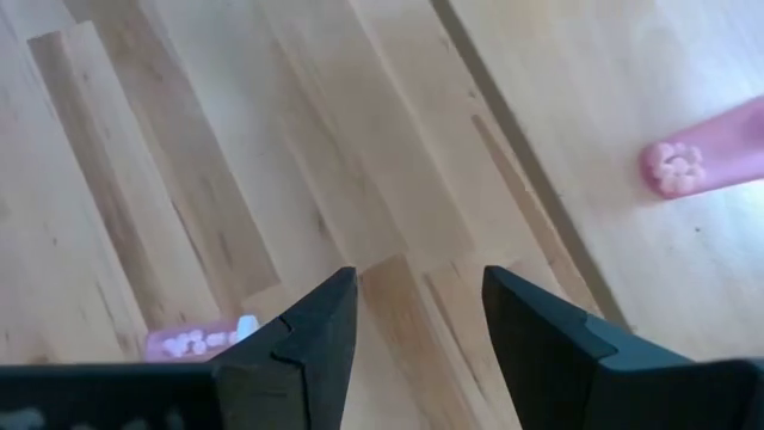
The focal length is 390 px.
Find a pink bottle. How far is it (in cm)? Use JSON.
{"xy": [707, 159], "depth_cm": 14.9}
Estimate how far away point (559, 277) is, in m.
0.29
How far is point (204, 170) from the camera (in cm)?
26.6
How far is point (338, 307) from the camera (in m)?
0.08
